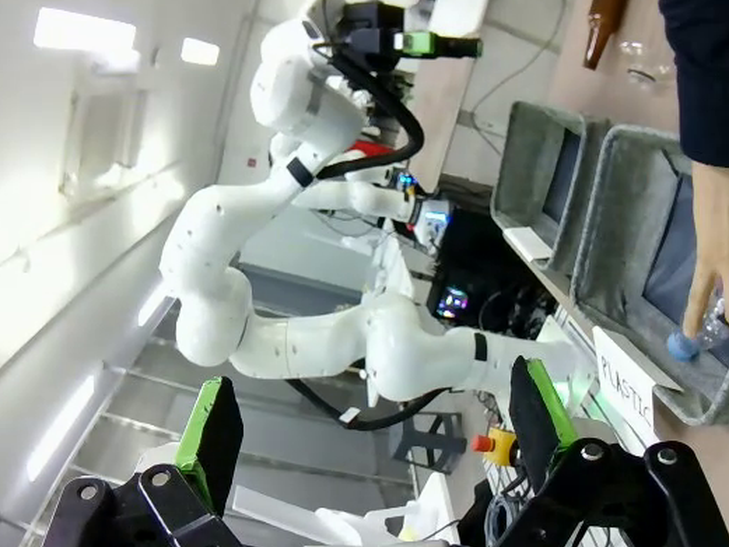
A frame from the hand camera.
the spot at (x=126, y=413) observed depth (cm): 357.2
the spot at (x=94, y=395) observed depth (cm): 349.7
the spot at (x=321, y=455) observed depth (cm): 402.5
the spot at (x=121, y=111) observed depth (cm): 297.6
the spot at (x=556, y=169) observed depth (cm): 86.6
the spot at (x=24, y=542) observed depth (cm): 225.9
